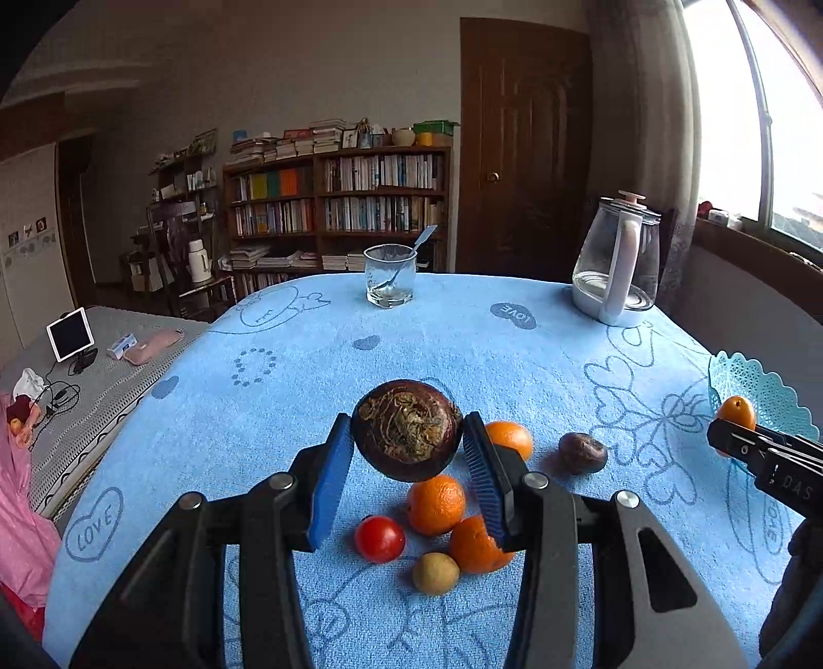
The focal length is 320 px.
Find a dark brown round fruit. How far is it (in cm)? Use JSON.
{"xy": [407, 428], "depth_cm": 11.0}
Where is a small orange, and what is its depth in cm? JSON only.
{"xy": [435, 503], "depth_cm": 16.3}
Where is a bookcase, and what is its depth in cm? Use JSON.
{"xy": [338, 203], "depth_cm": 187.5}
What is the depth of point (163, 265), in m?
1.563
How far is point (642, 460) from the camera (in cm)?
20.7
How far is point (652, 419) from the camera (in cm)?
24.5
